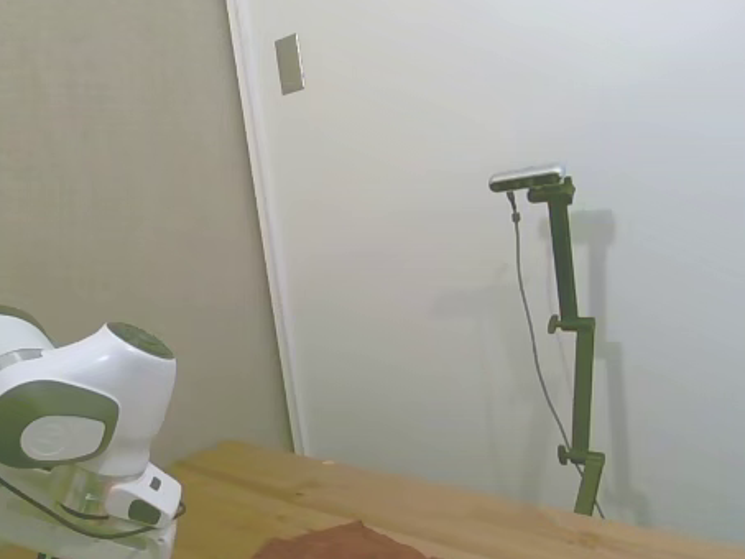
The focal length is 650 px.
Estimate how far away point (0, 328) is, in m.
0.59
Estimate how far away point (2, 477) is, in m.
0.64
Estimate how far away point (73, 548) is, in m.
0.66
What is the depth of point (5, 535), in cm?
65.5
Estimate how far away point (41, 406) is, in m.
0.52
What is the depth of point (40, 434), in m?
0.53
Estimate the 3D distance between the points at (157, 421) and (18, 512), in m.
0.17
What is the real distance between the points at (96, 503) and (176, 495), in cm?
8.5
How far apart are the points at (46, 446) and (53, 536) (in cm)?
16.5
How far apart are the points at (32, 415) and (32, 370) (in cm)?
3.9
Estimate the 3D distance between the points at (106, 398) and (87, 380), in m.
0.02
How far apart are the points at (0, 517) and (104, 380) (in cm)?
20.6
